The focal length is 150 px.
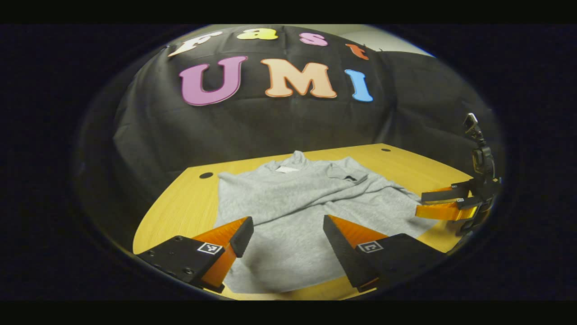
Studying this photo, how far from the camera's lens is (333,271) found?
0.119 meters

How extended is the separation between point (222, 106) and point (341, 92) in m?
0.544

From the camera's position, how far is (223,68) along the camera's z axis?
0.424 m

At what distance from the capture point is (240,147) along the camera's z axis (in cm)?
60.8

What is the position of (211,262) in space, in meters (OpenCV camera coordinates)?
(-0.042, 0.059, 0.052)

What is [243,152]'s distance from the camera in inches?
24.39

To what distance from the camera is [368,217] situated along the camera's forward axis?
203 millimetres

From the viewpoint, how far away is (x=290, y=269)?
0.436ft

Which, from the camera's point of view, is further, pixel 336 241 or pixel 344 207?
pixel 344 207

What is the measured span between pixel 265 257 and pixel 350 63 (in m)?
0.899

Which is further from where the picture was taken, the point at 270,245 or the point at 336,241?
the point at 270,245

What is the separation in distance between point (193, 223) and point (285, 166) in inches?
13.12

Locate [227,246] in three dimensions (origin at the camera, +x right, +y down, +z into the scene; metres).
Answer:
(-0.042, 0.062, 0.077)

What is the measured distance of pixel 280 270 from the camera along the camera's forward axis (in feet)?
0.433

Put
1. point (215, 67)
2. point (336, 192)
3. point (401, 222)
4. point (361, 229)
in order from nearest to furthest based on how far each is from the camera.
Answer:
point (361, 229)
point (401, 222)
point (336, 192)
point (215, 67)

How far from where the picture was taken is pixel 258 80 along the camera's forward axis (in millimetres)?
495

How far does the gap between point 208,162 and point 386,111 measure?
0.975m

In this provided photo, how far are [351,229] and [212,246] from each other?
10.4cm

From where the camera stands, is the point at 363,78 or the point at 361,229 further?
the point at 363,78

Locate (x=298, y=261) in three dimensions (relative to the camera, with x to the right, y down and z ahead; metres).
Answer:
(0.012, 0.137, 0.145)

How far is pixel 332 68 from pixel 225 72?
49.5cm

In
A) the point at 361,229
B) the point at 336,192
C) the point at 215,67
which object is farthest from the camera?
the point at 215,67

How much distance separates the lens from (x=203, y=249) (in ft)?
0.202
